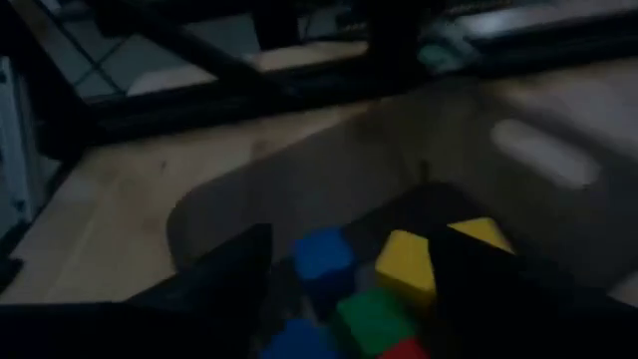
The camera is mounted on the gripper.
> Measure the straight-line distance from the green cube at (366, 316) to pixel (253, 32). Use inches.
24.7
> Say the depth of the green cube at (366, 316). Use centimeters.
14.7
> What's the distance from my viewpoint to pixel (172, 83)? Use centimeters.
42.6
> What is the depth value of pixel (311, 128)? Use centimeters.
33.0
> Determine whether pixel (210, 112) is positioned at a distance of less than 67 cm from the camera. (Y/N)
Y
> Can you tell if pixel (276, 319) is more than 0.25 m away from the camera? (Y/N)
N
